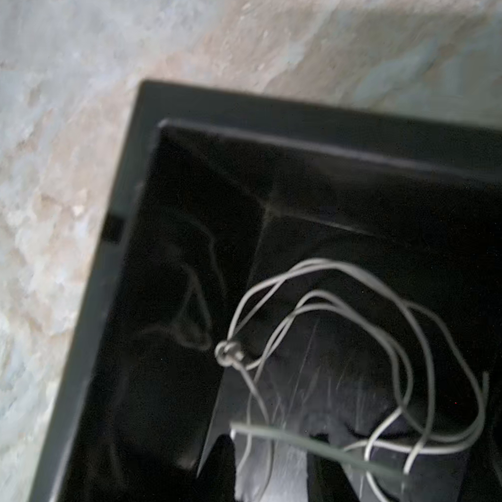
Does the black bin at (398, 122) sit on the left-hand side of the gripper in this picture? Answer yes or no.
No

